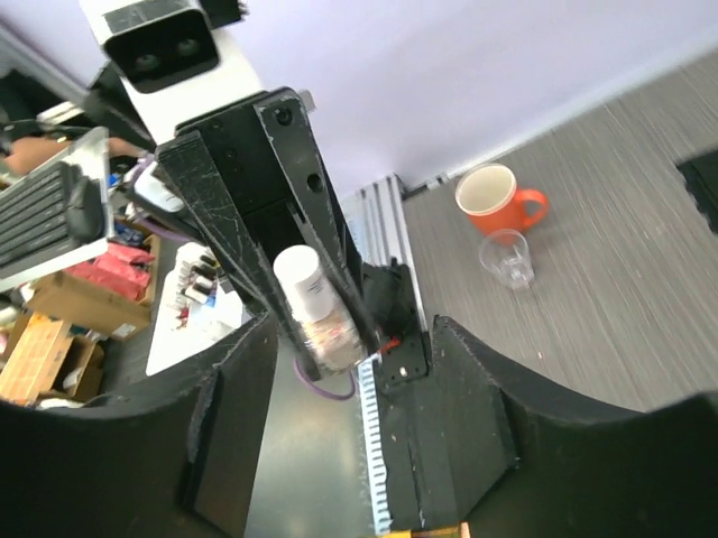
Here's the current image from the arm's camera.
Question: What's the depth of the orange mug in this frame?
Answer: The camera is 24.5 inches from the orange mug.

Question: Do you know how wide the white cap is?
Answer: Around 0.6 inches, I'd say.

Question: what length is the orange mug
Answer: around 4.6 inches

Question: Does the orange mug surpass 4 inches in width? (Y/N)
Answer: N.

